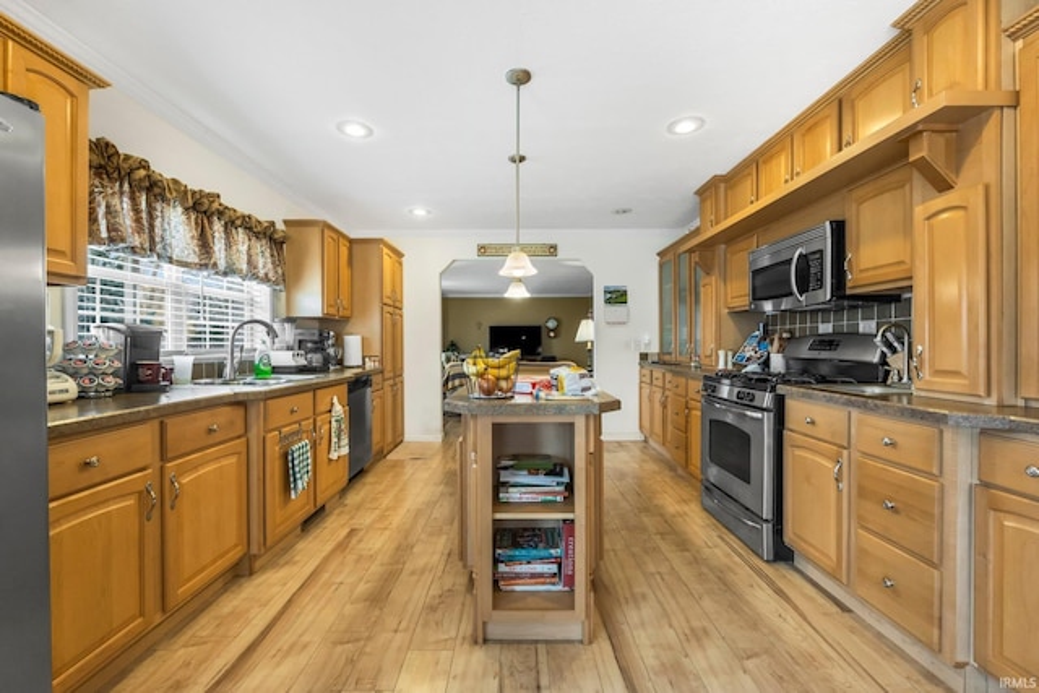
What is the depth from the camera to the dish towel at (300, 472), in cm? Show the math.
Edge pixels: (296, 442), (298, 496)
Actual size parallel to the image plane ≈ 29.4 cm
Size in the image = √((298 − 296)² + (496 − 442)²) = 54 px
Focal length ≈ 460 px
Distance from the camera = focal length × actual size ÷ size in the image = 460 × 29.4 ÷ 54 = 250.4 cm
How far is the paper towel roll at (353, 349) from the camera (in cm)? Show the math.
Edge pixels: (353, 334), (353, 367)
Actual size parallel to the image plane ≈ 31.4 cm
Size in the image = 367 − 334 = 33 px
Distance from the camera = focal length × actual size ÷ size in the image = 460 × 31.4 ÷ 33 = 437.7 cm
